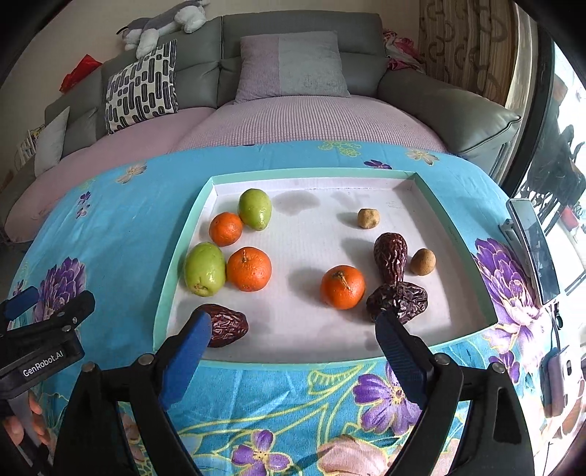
<question>Based on the photo, is the round orange at column 249, row 270 too wide to grip with fingers that open to 3.4 in?
[A] No
[B] Yes</question>
<answer>[A] No</answer>
<question>Going from the round orange at column 249, row 270 to the tray at column 312, row 233, what are the camera-frame left/right, up/down and forward/back distances?
[A] left 2.2 in, up 1.4 in, forward 2.5 in
[B] right 2.2 in, up 1.4 in, forward 2.5 in
[C] left 2.2 in, down 1.4 in, forward 2.5 in
[D] right 2.2 in, down 1.4 in, forward 2.5 in</question>
<answer>[B] right 2.2 in, up 1.4 in, forward 2.5 in</answer>
